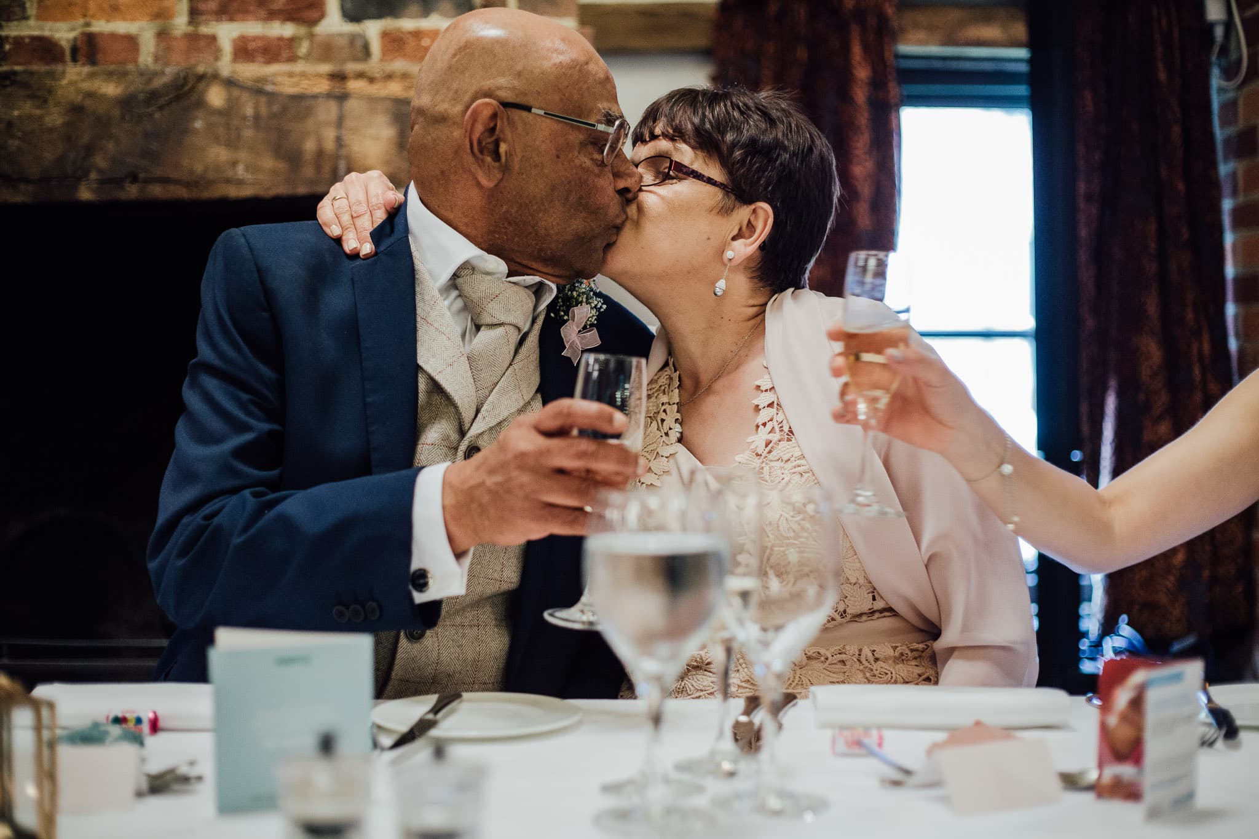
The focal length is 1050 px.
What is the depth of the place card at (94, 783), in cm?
80.6
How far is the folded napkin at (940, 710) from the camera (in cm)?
108.3
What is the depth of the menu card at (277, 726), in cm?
83.1
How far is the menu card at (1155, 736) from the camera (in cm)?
82.1
